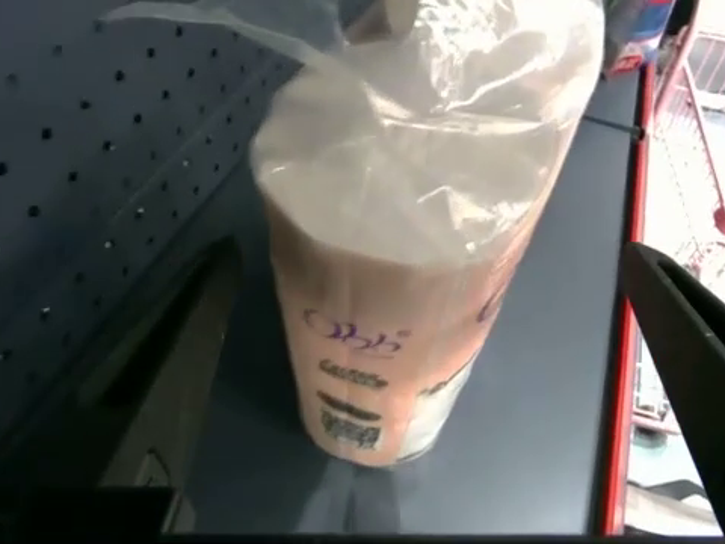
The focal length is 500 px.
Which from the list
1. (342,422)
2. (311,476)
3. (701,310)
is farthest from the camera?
(311,476)

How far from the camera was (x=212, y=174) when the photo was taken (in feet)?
1.18

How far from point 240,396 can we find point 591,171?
295 mm

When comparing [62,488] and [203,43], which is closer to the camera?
[62,488]

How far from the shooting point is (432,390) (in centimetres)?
16.3

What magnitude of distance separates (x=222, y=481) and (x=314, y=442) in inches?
1.87

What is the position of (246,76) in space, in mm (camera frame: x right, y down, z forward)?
(-80, -138, 357)

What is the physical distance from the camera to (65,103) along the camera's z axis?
0.24 metres

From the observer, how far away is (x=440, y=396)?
0.17 m

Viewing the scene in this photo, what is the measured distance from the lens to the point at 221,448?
25.5 cm

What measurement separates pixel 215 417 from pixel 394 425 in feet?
0.40

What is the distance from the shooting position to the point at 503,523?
22.7 cm

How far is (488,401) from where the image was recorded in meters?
0.26

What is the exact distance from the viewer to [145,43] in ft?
0.88

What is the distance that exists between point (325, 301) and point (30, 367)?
21.2 cm

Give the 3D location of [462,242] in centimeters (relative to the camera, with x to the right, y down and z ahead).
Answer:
(2.2, -0.6, 10.7)

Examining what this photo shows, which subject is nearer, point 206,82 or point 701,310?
point 701,310

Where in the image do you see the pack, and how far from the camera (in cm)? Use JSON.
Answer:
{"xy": [401, 302], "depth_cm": 11.9}
